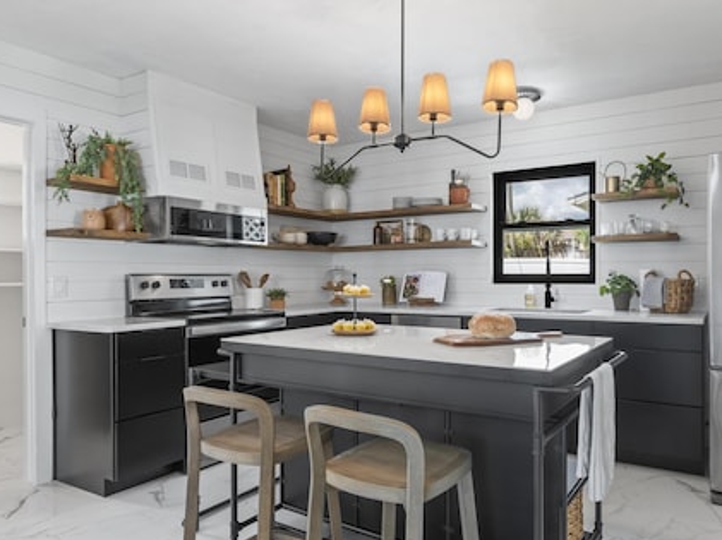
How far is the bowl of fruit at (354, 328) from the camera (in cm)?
275.8
